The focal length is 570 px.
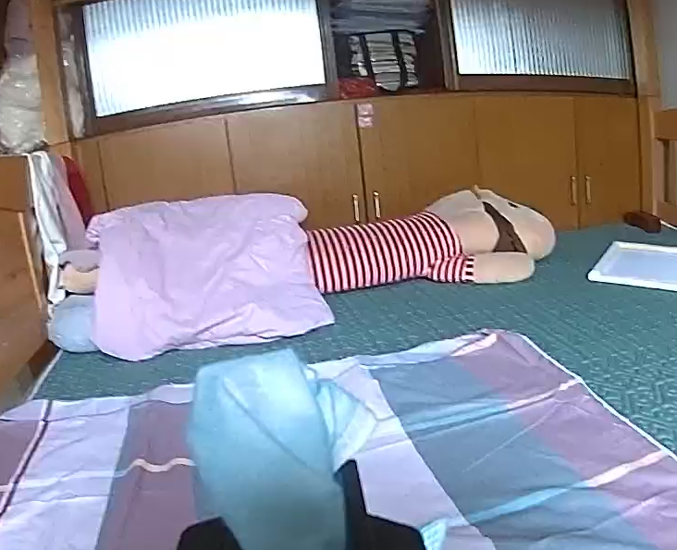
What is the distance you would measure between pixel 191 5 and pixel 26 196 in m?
0.811

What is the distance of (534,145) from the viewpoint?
5.856 feet

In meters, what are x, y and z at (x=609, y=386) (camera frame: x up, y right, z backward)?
(-0.161, 0.417, -0.791)

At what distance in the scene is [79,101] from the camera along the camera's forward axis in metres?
1.548

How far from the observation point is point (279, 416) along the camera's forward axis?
9.1 centimetres

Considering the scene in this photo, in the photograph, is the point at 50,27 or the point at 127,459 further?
the point at 50,27

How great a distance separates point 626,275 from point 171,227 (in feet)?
3.635

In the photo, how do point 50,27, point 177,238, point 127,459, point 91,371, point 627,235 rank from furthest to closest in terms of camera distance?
1. point 627,235
2. point 50,27
3. point 177,238
4. point 91,371
5. point 127,459

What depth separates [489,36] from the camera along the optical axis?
5.674 ft

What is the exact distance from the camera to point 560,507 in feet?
1.790

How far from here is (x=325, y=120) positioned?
1659mm

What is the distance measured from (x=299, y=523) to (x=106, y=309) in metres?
1.103

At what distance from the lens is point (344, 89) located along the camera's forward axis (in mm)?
1731

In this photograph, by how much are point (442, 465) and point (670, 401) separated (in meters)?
0.378

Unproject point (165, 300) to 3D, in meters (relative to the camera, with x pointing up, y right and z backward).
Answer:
(-0.049, -0.349, -1.112)

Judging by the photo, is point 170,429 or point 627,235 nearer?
point 170,429

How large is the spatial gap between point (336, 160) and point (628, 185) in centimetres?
108.2

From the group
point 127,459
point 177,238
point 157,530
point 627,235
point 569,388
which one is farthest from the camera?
point 627,235

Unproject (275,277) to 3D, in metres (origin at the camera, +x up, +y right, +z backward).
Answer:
(-0.005, -0.135, -1.211)

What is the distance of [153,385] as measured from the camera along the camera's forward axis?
3.135 ft

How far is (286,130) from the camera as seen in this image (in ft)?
5.400

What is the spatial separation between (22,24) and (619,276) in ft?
6.175

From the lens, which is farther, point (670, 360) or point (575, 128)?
point (575, 128)
